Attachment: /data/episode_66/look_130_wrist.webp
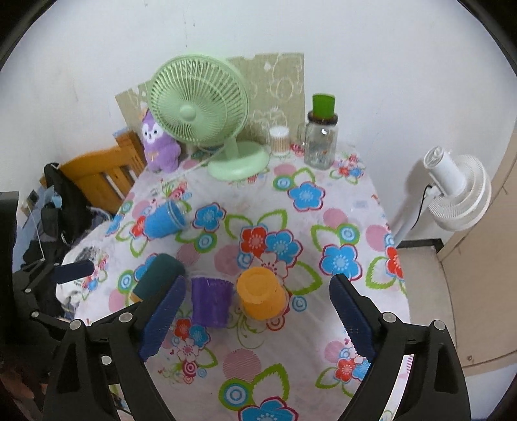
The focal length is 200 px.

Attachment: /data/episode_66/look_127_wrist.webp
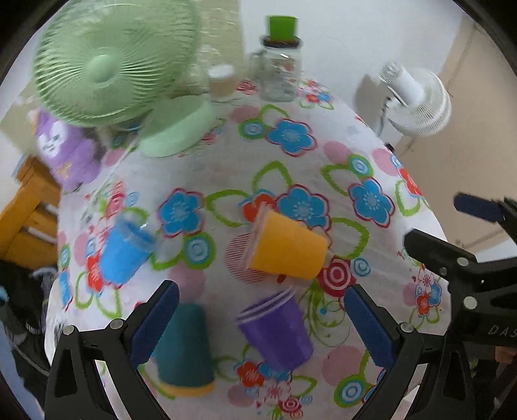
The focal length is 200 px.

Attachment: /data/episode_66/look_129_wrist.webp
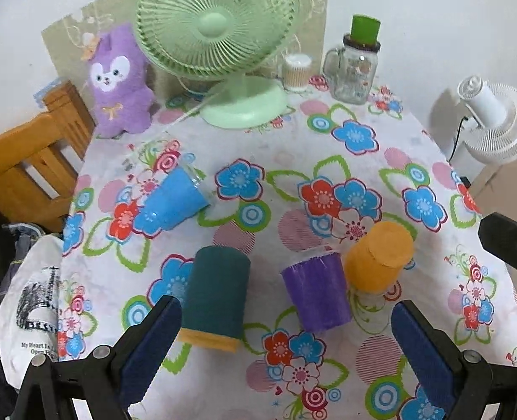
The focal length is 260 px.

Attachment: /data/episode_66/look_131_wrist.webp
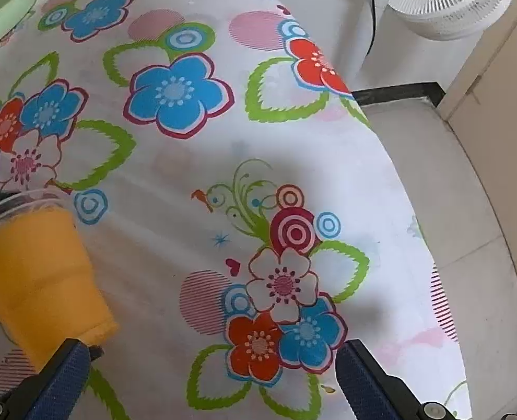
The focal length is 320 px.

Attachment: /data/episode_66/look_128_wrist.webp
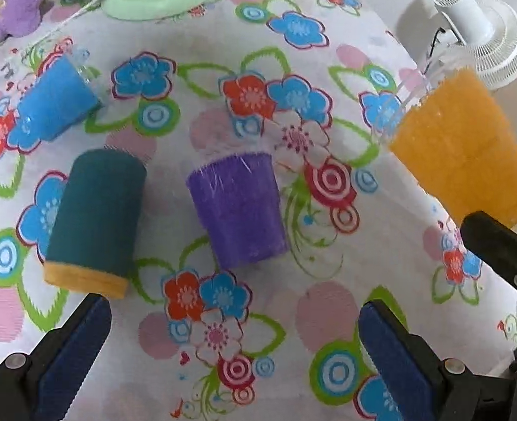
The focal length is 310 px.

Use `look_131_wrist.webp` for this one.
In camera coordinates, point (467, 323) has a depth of 86.6 centimeters.
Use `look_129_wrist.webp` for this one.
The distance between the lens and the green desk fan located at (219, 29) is 25.4 centimeters.
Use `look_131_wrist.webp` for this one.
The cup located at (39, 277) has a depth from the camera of 11.7 centimeters.
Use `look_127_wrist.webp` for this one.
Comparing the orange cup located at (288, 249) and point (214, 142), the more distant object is point (214, 142).
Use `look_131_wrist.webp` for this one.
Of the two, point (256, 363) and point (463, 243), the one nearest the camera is point (256, 363).
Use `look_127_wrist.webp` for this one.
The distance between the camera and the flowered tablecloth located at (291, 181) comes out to 28.4 centimeters.
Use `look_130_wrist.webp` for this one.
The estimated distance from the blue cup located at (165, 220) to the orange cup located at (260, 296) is 25.2 centimeters.
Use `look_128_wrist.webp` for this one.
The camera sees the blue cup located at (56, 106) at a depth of 22.6 centimeters.
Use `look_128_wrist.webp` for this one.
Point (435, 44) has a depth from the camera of 57.6 centimeters.
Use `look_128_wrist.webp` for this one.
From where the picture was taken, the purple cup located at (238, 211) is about 20.0 centimeters away.
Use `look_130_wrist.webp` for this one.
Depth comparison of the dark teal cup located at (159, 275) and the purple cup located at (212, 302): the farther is the dark teal cup.
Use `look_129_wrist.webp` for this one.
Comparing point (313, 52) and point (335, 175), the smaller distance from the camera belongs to point (335, 175).
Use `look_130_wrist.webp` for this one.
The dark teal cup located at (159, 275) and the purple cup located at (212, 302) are 11.5 centimeters apart.
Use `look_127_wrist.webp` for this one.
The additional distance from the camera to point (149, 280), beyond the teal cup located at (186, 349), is 7.2 centimeters.
